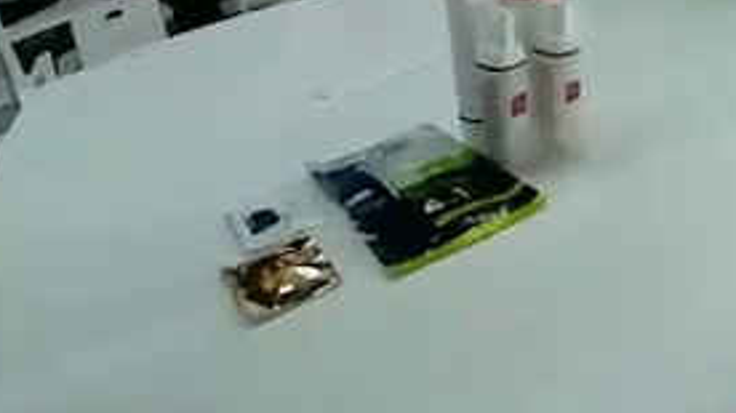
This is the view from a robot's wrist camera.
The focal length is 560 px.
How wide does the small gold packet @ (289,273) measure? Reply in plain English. The breadth of the small gold packet @ (289,273) is about 6.1 cm.
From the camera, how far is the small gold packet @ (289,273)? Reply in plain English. The camera sees the small gold packet @ (289,273) at a depth of 33.0 cm.
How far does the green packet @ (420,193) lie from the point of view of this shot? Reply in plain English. The camera sees the green packet @ (420,193) at a depth of 38.5 cm.
